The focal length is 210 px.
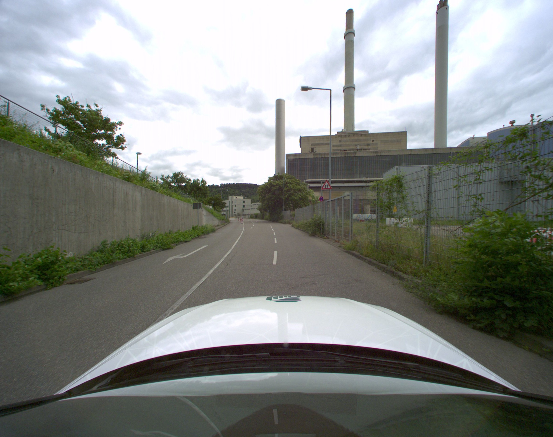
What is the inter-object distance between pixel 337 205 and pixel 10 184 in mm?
12616

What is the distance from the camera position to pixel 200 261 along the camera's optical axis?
7.54m

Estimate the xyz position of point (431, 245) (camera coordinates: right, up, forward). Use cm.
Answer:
(375, -68, 513)

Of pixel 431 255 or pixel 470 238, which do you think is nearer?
pixel 470 238

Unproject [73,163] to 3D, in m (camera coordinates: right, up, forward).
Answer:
(-7.39, 1.91, 7.40)

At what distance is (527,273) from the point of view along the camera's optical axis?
2.80 meters

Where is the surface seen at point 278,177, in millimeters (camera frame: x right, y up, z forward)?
(-611, 10129, 53039)

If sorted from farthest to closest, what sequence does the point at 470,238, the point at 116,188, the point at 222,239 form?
1. the point at 222,239
2. the point at 116,188
3. the point at 470,238

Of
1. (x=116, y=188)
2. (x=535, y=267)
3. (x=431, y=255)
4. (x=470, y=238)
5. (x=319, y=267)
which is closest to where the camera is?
(x=535, y=267)

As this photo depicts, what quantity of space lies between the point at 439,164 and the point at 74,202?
36.0 ft

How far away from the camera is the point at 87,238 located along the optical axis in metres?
7.69

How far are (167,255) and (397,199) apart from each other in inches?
361

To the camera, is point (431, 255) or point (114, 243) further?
point (114, 243)

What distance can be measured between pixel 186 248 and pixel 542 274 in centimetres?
1178

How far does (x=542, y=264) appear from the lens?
2.68m

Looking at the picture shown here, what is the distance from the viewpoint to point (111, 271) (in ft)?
20.7

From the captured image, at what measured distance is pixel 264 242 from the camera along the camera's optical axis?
1269 centimetres

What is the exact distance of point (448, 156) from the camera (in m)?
4.36

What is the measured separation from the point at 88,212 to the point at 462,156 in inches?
449

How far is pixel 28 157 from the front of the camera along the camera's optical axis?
574 cm

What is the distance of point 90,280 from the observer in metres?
5.46

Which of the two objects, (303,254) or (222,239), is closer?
(303,254)

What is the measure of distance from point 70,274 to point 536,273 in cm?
934
